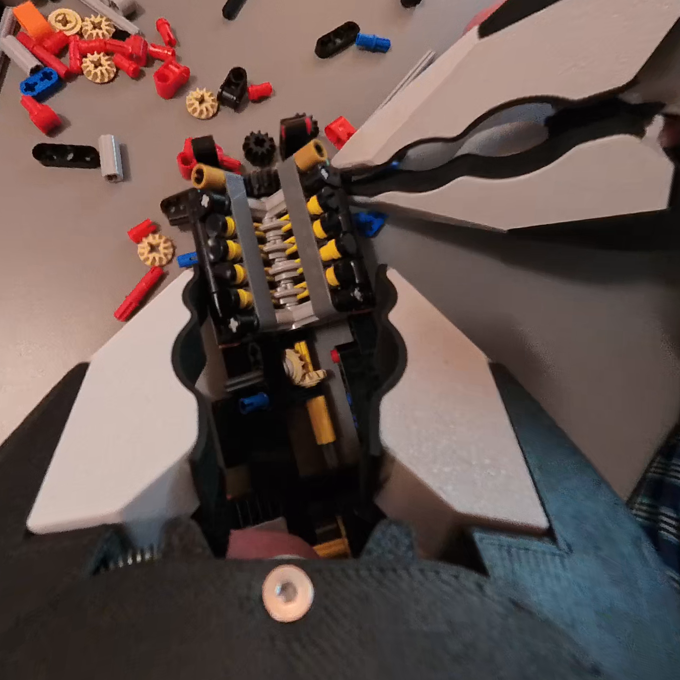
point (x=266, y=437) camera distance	140 millimeters
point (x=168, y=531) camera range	58 millimeters
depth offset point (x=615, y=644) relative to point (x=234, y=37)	-108 millimeters
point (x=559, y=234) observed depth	139 millimeters
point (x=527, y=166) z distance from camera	131 millimeters
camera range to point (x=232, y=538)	139 millimeters
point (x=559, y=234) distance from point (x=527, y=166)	25 millimeters
